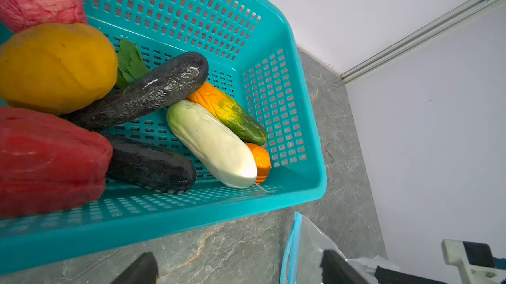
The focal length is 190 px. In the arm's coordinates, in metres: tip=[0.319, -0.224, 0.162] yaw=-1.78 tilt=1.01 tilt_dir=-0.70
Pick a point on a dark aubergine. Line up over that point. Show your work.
Dark aubergine: at (175, 80)
Spot straight below the gripper: (148, 250)
Gap right in the image ≈ -0.015 m (measured in the arm's xy plane; from this camera angle, the point appears right of the landing spot)
Gap up in the image ≈ 0.155 m
Image right, in the arm's axes = (cos(yaw), sin(yaw)) = (cos(-1.78), sin(-1.78)) = (-0.208, -0.978)
Image up, in the arm's axes = (-sin(yaw), cos(yaw)) = (0.978, -0.208)
Move = gap right * image right + gap up * image up = -0.015 * (-0.208, -0.978) + 0.155 * (0.978, -0.208) = (0.155, -0.018) m
Goal = tip + move = (0.319, -0.224) + (0.155, -0.018) = (0.474, -0.242) m
Length of the move = sqrt(0.155^2 + (-0.018)^2) = 0.156 m
Lined up before the move (within 0.02 m)? 0.156 >= 0.02, so no
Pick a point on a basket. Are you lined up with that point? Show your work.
Basket: at (223, 21)
Spot straight below the gripper: (148, 250)
Gap right in the image ≈ 0.037 m
Gap up in the image ≈ 0.273 m
Image right, in the arm's axes = (cos(yaw), sin(yaw)) = (cos(-1.78), sin(-1.78)) = (-0.208, -0.978)
Image up, in the arm's axes = (-sin(yaw), cos(yaw)) = (0.978, -0.208)
Move = gap right * image right + gap up * image up = 0.037 * (-0.208, -0.978) + 0.273 * (0.978, -0.208) = (0.259, -0.093) m
Goal = tip + move = (0.319, -0.224) + (0.259, -0.093) = (0.578, -0.317) m
Length of the move = sqrt(0.259^2 + (-0.093)^2) = 0.275 m
Lined up (within 0.02 m)? 0.275 >= 0.02, so no
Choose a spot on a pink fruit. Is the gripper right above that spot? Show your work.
Pink fruit: at (24, 6)
Spot straight below the gripper: (148, 250)
Gap right in the image ≈ -0.129 m
Gap up in the image ≈ 0.161 m
Image right, in the arm's axes = (cos(yaw), sin(yaw)) = (cos(-1.78), sin(-1.78)) = (-0.208, -0.978)
Image up, in the arm's axes = (-sin(yaw), cos(yaw)) = (0.978, -0.208)
Move = gap right * image right + gap up * image up = -0.129 * (-0.208, -0.978) + 0.161 * (0.978, -0.208) = (0.184, 0.093) m
Goal = tip + move = (0.319, -0.224) + (0.184, 0.093) = (0.503, -0.131) m
Length of the move = sqrt(0.184^2 + 0.093^2) = 0.206 m
Lined up (within 0.02 m)? 0.206 >= 0.02, so no
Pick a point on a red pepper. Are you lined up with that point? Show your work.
Red pepper: at (32, 163)
Spot straight below the gripper: (148, 250)
Gap right in the image ≈ -0.091 m
Gap up in the image ≈ 0.048 m
Image right, in the arm's axes = (cos(yaw), sin(yaw)) = (cos(-1.78), sin(-1.78)) = (-0.208, -0.978)
Image up, in the arm's axes = (-sin(yaw), cos(yaw)) = (0.978, -0.208)
Move = gap right * image right + gap up * image up = -0.091 * (-0.208, -0.978) + 0.048 * (0.978, -0.208) = (0.066, 0.079) m
Goal = tip + move = (0.319, -0.224) + (0.066, 0.079) = (0.385, -0.145) m
Length of the move = sqrt(0.066^2 + 0.079^2) = 0.103 m
Lined up (within 0.02 m)? 0.103 >= 0.02, so no
